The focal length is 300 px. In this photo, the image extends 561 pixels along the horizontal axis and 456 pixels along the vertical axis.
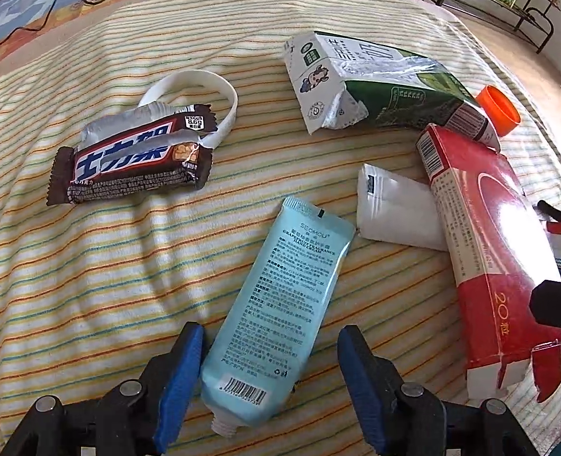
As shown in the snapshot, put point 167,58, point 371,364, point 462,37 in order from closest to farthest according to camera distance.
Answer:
point 371,364 → point 167,58 → point 462,37

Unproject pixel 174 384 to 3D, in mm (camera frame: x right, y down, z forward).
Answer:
(-30, 44, 74)

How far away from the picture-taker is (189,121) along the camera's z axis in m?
0.132

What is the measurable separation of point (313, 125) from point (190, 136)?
0.200 feet

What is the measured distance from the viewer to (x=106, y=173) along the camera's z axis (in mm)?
121

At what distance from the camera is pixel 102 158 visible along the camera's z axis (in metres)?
0.123

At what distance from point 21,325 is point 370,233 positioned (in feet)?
0.584

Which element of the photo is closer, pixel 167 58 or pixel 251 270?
pixel 251 270

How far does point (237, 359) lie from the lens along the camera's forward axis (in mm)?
102

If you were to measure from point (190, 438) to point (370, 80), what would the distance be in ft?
0.616

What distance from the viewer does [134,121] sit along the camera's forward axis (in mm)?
133

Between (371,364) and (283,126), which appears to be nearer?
(371,364)

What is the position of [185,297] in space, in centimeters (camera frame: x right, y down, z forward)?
(-3.9, 2.9, 11.9)

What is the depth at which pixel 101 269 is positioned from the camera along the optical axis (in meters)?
0.116

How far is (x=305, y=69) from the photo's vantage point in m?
0.159

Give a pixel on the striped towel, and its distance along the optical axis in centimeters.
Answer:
[73,288], 11.1 centimeters

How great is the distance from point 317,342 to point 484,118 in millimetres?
170

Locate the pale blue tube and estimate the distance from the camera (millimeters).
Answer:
(273, 317), 113 millimeters

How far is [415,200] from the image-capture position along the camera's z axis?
0.144 metres
